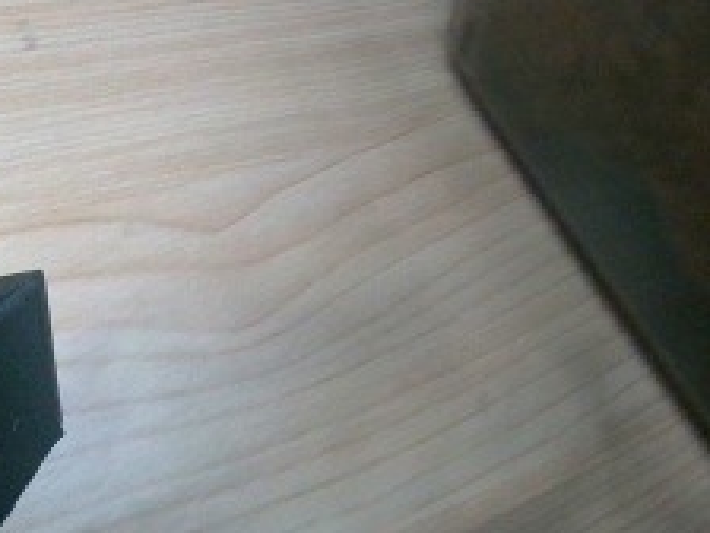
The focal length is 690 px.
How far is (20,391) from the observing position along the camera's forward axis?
0.080 m

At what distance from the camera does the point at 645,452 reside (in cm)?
13.9

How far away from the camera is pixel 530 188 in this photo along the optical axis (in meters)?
0.176

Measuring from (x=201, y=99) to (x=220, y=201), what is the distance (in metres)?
0.033

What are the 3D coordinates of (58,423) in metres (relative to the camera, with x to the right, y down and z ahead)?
(-0.040, 0.021, 0.090)

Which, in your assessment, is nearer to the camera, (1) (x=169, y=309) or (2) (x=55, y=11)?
(1) (x=169, y=309)

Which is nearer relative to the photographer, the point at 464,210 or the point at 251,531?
the point at 251,531

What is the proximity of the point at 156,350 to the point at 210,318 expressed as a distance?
13 mm

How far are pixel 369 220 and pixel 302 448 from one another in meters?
0.057

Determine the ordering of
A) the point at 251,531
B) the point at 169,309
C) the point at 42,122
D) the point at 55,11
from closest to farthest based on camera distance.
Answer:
the point at 251,531
the point at 169,309
the point at 42,122
the point at 55,11

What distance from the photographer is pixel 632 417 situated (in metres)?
0.143

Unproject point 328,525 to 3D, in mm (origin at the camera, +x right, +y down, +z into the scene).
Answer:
(-5, 46, 121)

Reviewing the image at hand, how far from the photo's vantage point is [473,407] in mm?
139

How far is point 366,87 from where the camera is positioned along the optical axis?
7.33 inches

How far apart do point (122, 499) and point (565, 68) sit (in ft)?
0.410

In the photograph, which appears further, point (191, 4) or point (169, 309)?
point (191, 4)

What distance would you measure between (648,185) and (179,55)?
0.393ft

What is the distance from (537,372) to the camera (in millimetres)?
146

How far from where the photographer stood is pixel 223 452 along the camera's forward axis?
0.125 meters

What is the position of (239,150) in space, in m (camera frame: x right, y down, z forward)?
(-0.028, -0.028, 0.166)

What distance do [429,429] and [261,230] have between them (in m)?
0.057

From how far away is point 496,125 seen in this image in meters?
0.186

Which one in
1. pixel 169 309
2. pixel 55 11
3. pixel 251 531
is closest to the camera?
pixel 251 531
